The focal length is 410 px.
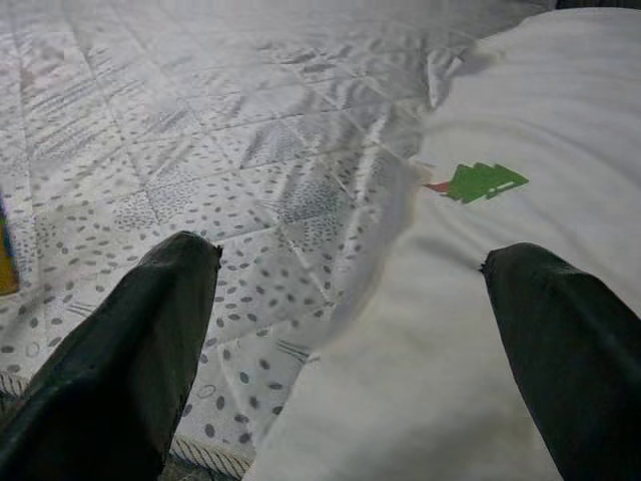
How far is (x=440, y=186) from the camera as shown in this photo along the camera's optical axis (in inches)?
10.10

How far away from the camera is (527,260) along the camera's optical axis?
87 millimetres

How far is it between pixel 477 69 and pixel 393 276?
0.274 metres

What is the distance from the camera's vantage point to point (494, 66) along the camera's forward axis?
37.3cm

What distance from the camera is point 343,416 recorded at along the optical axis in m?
0.203

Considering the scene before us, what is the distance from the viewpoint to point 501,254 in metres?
0.099

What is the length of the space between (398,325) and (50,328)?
251mm

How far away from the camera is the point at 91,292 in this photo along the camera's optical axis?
321 millimetres

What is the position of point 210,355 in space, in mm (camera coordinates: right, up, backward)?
(-78, -85, -293)

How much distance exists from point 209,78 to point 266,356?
506 millimetres

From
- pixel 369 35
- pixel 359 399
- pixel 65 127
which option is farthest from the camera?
pixel 369 35

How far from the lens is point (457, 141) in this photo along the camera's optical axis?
293mm

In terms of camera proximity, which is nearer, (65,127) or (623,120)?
(623,120)

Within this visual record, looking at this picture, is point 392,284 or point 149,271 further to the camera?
point 392,284

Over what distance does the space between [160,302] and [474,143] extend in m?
0.258

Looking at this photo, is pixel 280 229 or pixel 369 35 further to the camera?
pixel 369 35

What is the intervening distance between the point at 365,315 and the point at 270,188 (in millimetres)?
247

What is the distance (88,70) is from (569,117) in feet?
2.227

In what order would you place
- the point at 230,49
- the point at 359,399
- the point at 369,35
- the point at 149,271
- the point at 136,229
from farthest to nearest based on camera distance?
the point at 369,35
the point at 230,49
the point at 136,229
the point at 359,399
the point at 149,271

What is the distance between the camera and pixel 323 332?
31.6cm

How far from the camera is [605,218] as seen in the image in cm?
19.3

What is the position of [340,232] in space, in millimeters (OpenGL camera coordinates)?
(20, 4, -404)

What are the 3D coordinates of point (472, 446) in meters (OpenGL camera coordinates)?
(0.065, -0.089, -0.174)
